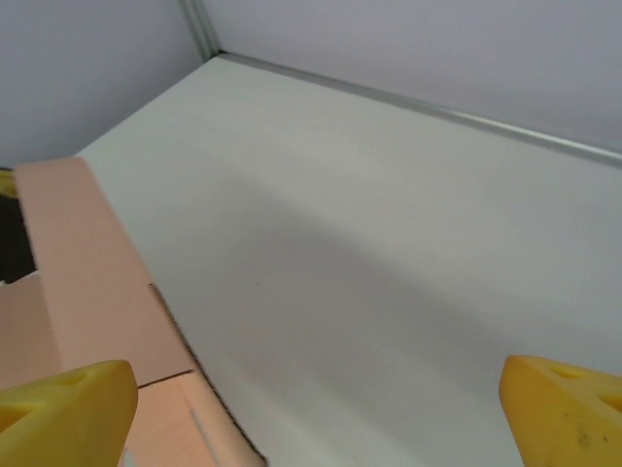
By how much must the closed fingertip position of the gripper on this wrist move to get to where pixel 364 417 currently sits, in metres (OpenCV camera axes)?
(0.041, 0.115, 0.213)

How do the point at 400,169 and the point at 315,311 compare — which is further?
the point at 400,169

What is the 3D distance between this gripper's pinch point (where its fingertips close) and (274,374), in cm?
26.6

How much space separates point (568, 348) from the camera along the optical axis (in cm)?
31.4

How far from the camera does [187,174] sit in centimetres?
53.6

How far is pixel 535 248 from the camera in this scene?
0.377 metres

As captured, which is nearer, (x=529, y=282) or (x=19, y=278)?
(x=19, y=278)

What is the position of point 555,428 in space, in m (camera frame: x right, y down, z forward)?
(0.048, 0.039, 0.075)

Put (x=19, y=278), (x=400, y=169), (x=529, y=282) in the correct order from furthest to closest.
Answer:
(x=400, y=169), (x=529, y=282), (x=19, y=278)

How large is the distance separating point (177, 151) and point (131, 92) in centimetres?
23.4

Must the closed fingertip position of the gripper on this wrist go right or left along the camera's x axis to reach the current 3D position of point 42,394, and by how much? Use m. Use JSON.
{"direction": "left", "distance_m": 0.054}

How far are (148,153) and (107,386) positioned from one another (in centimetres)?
56.5

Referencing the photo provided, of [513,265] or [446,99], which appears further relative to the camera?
[446,99]

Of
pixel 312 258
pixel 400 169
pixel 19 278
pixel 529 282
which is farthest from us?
pixel 400 169

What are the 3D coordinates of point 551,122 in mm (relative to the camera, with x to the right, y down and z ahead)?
(285, -132, 450)

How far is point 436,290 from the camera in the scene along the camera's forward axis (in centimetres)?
36.7

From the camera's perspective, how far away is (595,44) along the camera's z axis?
1.231 feet

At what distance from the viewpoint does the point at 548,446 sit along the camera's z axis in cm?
7.7

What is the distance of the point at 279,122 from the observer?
57.9 cm

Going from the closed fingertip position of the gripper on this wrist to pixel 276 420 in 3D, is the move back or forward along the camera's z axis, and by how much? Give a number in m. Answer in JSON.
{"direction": "forward", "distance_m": 0.222}

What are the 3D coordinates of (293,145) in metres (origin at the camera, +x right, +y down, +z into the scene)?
(-0.027, -0.123, 0.538)

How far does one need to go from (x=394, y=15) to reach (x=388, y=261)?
1.070 ft

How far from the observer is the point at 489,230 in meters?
0.399

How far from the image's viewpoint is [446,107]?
527 mm

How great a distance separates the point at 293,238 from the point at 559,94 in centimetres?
34.2

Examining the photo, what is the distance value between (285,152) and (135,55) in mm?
385
